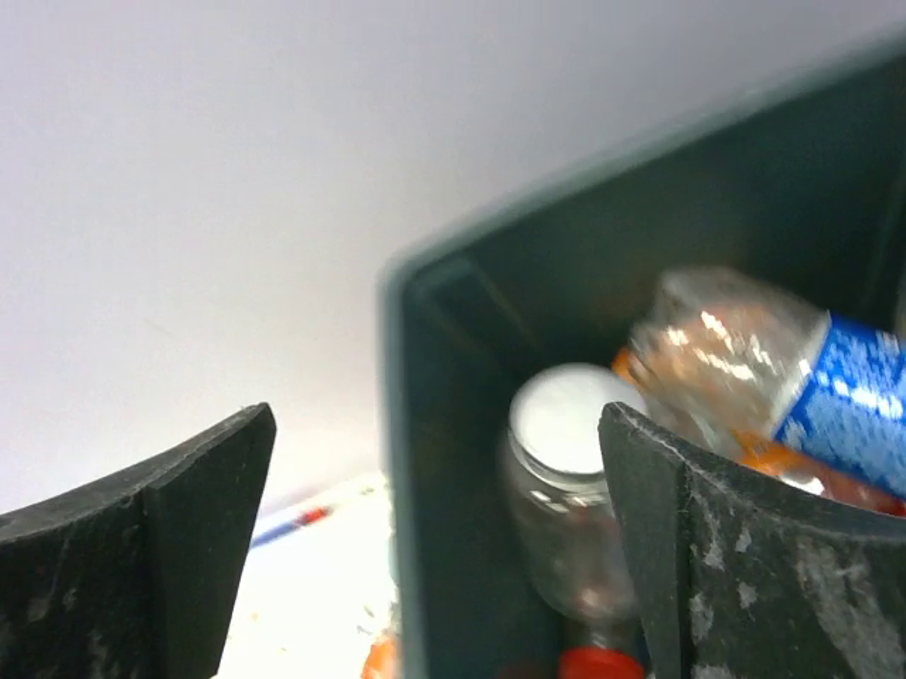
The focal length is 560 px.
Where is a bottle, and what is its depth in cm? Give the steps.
Location: (741, 352)
Edge pixels: (759, 437), (812, 305)
Span in the image = sqrt((812 - 759)**2 + (437 - 305)**2) = 142 px
Real span ~ 6.3 cm
Distance from the camera = focal length * real span / span in the image = 560 * 6.3 / 142 = 24.8 cm
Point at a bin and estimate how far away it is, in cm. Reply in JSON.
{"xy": [779, 187], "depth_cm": 28.7}
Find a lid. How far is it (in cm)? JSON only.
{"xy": [555, 410], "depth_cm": 23.4}
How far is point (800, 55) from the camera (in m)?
0.344
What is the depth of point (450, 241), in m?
0.304
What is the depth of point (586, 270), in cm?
32.6
